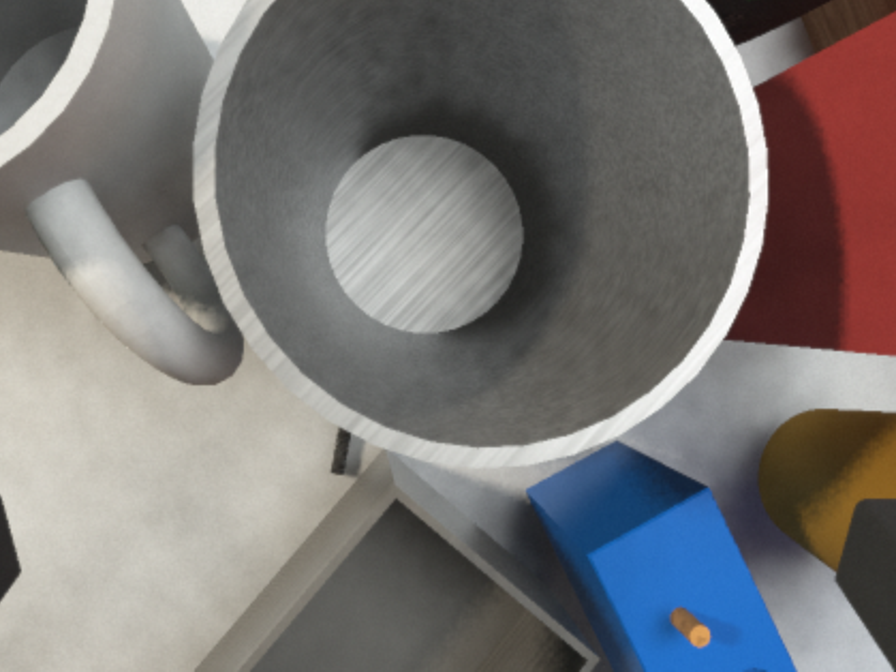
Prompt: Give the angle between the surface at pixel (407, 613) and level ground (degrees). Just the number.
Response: 0

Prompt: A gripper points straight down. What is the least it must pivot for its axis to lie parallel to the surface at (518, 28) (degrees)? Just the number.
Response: 8

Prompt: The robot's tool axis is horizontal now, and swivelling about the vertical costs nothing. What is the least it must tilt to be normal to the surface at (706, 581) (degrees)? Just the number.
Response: 90

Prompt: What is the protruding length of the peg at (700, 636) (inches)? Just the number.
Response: 0.4

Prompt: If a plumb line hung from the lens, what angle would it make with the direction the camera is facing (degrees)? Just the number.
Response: 8

